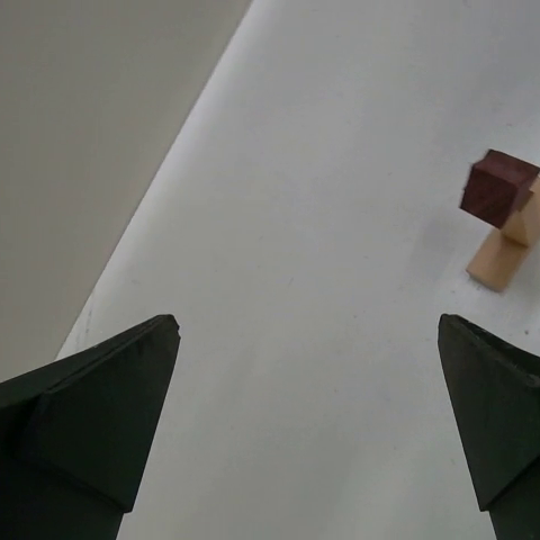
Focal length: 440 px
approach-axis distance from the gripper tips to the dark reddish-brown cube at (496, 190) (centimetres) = 10.6
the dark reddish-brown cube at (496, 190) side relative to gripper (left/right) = right
